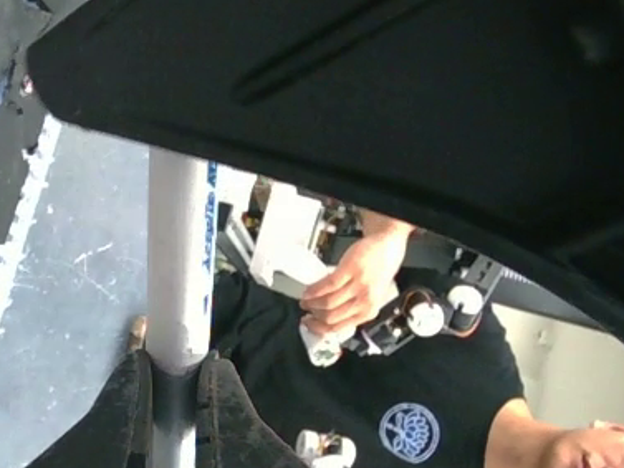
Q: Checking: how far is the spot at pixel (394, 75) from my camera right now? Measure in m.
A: Around 0.10 m.
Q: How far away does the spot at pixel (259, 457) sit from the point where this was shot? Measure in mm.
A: Around 86 mm.
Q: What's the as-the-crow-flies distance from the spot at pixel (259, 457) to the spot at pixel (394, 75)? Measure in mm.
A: Around 53 mm.
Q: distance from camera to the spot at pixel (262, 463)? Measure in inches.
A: Around 3 in.
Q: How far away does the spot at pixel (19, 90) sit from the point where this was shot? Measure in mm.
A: Around 290 mm.
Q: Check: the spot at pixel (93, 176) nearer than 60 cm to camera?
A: Yes.
